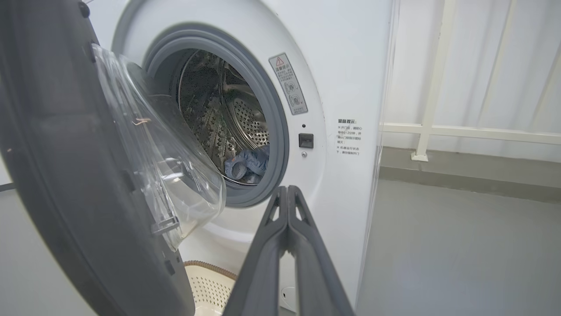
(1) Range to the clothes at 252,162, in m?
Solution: 0.545 m
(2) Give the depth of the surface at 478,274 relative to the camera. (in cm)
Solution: 53.4 cm
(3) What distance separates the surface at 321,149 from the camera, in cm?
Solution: 29.3 cm
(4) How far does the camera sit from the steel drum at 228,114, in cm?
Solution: 65.7 cm
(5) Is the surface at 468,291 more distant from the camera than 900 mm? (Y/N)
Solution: N
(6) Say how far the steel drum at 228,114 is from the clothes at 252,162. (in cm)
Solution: 20.2 cm
